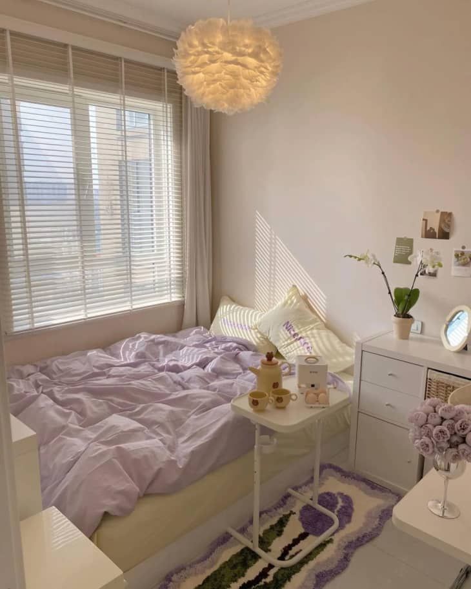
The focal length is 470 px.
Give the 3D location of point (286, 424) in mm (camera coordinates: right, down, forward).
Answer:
(202, 518, 1893)

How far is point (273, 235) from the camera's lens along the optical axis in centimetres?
349

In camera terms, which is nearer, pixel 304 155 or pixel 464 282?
pixel 464 282

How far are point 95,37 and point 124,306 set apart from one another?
183 cm

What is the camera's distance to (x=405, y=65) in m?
2.65

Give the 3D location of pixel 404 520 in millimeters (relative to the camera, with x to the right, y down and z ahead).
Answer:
(450, 603, 1264)

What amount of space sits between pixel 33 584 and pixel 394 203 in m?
2.51

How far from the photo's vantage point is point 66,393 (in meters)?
2.54

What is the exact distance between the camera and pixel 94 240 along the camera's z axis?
328cm

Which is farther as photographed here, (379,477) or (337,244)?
(337,244)

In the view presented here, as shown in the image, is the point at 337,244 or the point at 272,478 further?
the point at 337,244

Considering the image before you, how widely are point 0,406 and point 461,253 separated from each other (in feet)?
8.18

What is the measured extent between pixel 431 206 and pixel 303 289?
1045 millimetres

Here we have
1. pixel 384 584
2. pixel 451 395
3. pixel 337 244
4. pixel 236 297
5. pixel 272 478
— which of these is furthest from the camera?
pixel 236 297

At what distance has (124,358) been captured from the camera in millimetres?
3094

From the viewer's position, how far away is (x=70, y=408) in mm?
2379

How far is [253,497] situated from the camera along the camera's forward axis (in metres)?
2.20

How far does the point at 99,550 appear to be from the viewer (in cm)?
138

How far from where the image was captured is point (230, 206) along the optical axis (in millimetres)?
3777

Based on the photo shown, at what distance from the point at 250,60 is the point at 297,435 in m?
1.78

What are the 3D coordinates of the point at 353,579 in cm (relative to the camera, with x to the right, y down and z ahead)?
(49, 117, 194)

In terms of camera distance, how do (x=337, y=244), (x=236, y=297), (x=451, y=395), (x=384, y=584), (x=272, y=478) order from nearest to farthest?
1. (x=451, y=395)
2. (x=384, y=584)
3. (x=272, y=478)
4. (x=337, y=244)
5. (x=236, y=297)

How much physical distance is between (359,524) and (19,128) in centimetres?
286
